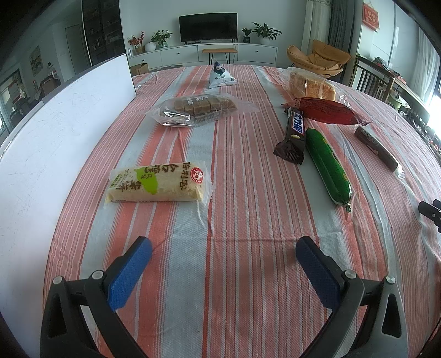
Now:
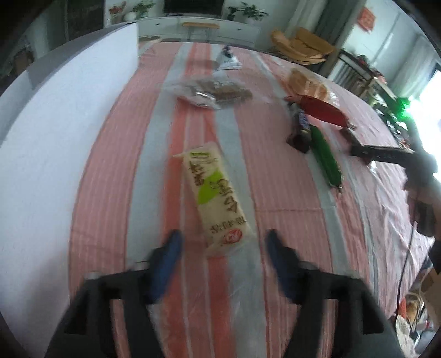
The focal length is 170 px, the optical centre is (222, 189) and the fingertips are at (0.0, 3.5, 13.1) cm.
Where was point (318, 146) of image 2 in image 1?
[317, 153]
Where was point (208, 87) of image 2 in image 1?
[184, 104]
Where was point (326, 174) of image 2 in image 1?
[328, 188]
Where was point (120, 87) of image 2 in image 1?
[113, 116]
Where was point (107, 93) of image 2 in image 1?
[99, 120]
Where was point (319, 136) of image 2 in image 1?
[319, 141]
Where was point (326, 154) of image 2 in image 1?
[327, 163]
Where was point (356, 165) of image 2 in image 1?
[377, 173]
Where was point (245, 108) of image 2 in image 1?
[228, 121]
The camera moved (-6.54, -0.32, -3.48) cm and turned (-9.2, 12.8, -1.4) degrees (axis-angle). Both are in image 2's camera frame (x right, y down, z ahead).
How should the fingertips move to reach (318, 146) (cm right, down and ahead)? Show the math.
In image 1: (317, 153)
Lens distortion: too large to triangulate
Estimated depth ≈ 18.9 cm
Right of the camera ≈ 12.3 cm
Down from the camera ≈ -5.6 cm
Offset = (right, down, depth) - fingertips = (12.3, -5.6, 18.9) - (0.0, 3.5, 13.1) = (12.3, -9.1, 5.8) cm
Is that point where the fingertips would close? no
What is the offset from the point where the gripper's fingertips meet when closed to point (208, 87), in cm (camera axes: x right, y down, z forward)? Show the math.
In image 1: (184, 104)
Lens distortion: large, but it mostly cancels out here
Without the rotation = (184, 104) rotated by (9.2, -12.8, 1.4) degrees = (137, 55)
Shift in x = 137 - 208 = -71 px
Pixels from centre = 137 - 222 = -85 px
Depth = (focal length * move right - pixels from centre * move ahead) / shift = (170 * (-6.54) - (-85) * (-3.48)) / (-71) = (-1111.8 - 295.8) / (-71) = -1407.6 / (-71) = 19.8 cm
Right of the camera ≈ -1.9 cm
Down from the camera ≈ -13.6 cm
Offset = (right, down, depth) - fingertips = (-1.9, -13.6, 19.8) - (0.0, 3.5, 13.1) = (-1.9, -17.1, 6.7) cm
Is that point where the fingertips would close? no
